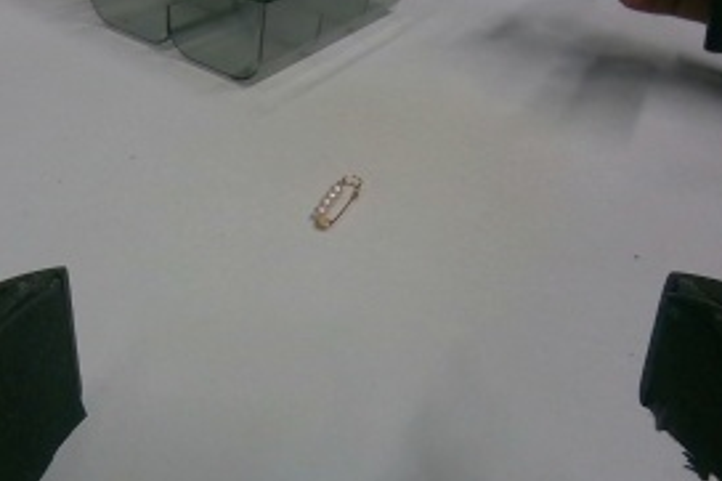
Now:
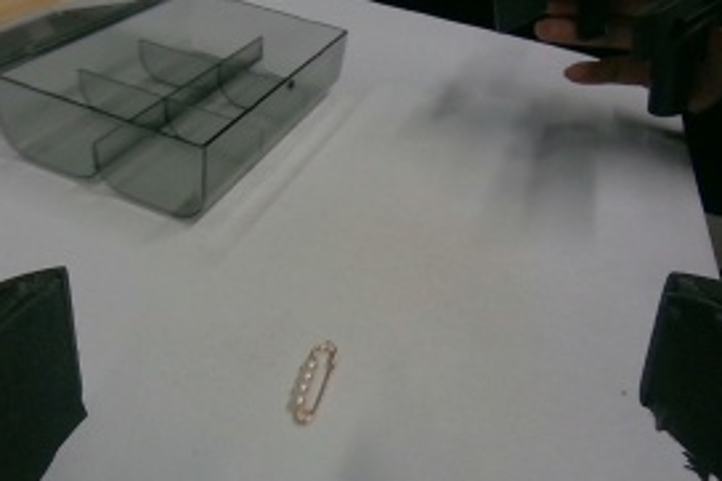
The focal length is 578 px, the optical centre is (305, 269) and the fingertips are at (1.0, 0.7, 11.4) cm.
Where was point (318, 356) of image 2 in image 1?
[344, 187]
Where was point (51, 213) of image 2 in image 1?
[124, 67]
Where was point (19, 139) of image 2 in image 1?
[104, 7]
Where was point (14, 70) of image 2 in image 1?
out of view
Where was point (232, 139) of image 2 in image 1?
[291, 20]
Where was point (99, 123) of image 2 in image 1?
out of view
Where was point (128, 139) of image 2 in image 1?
[200, 16]
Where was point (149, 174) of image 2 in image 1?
[215, 46]
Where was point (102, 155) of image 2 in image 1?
[174, 20]
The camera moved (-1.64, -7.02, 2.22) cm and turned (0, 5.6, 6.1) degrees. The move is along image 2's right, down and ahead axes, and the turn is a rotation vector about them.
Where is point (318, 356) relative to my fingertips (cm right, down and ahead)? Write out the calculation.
Match in image 1: (344, 187)
Lens distortion: small
Without the rotation = (344, 187) rotated by (0, -5.6, -6.1) degrees = (279, 186)
Disparity in y = 186 − 356 = -170 px
Pixels from centre = 186 − 269 = -83 px
Depth = (focal length × move down − pixels from centre × move ahead) ÷ disparity = (578 × (-7.02) − (-83) × 2.22) ÷ (-170) = (-4057.56 − (-184.26)) ÷ (-170) = -3873.3 ÷ (-170) = 22.8 cm
Right of the camera = (x − centre x) × depth ÷ focal length = (318 − 305) × 22.8 ÷ 578 = 0.5 cm
Down from the camera = (y − centre y) × depth ÷ focal length = (356 − 269) × 22.8 ÷ 578 = 3.4 cm
Offset = (right, down, depth) − fingertips = (0.5, 3.4, 22.8) − (1.0, 0.7, 11.4) = (-0.5, 2.7, 11.4) cm
Would the fingertips close on that exact spot? no
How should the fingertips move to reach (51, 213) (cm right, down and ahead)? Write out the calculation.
Match in image 1: (124, 67)
Lens distortion: small
Without the rotation = (124, 67) rotated by (0, -5.6, -6.1) degrees = (38, 83)
Disparity in y = 83 − 213 = -130 px
Pixels from centre = 83 − 269 = -186 px
Depth = (focal length × move down − pixels from centre × move ahead) ÷ disparity = (578 × (-7.02) − (-186) × 2.22) ÷ (-130) = (-4057.56 − (-412.92)) ÷ (-130) = -3644.64 ÷ (-130) = 28.0 cm
Right of the camera = (x − centre x) × depth ÷ focal length = (51 − 305) × 28.0 ÷ 578 = -12.3 cm
Down from the camera = (y − centre y) × depth ÷ focal length = (213 − 269) × 28.0 ÷ 578 = -2.7 cm
Offset = (right, down, depth) − fingertips = (-12.3, -2.7, 28.0) − (1.0, 0.7, 11.4) = (-13.3, -3.4, 16.6) cm
Would the fingertips close on that exact spot? no
